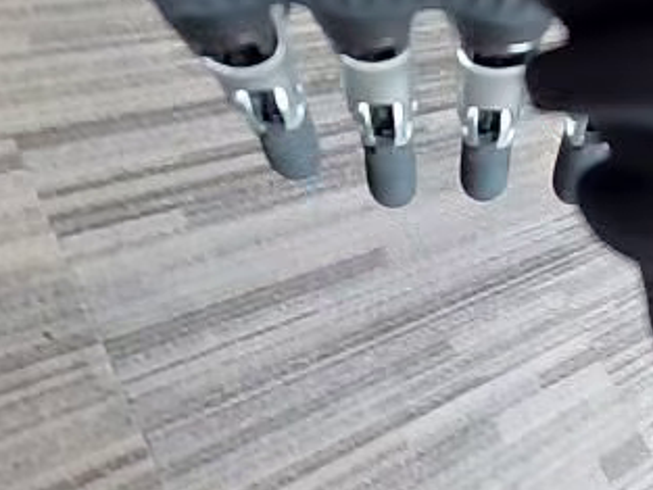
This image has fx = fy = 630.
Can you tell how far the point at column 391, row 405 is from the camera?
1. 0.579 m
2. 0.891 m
1
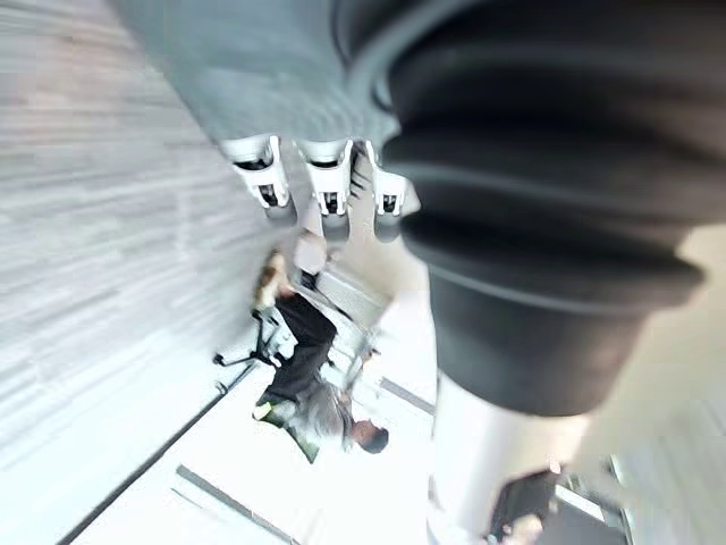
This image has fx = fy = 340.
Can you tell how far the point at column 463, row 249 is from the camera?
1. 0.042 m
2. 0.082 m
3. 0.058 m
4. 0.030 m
2
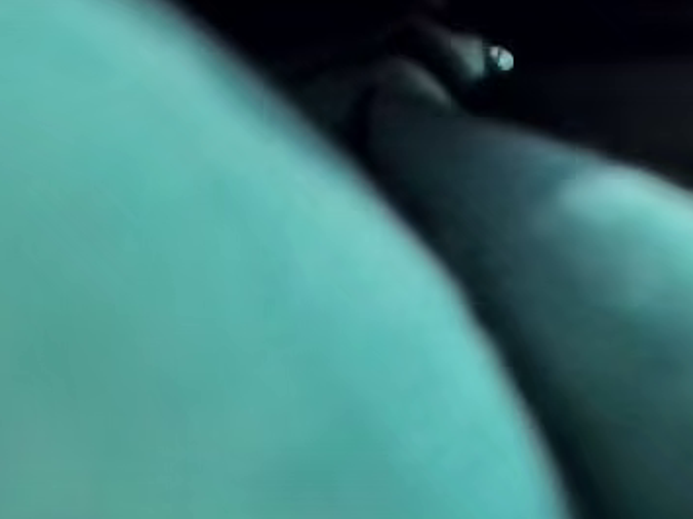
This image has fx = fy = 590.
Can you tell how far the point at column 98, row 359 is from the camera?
0.030 m
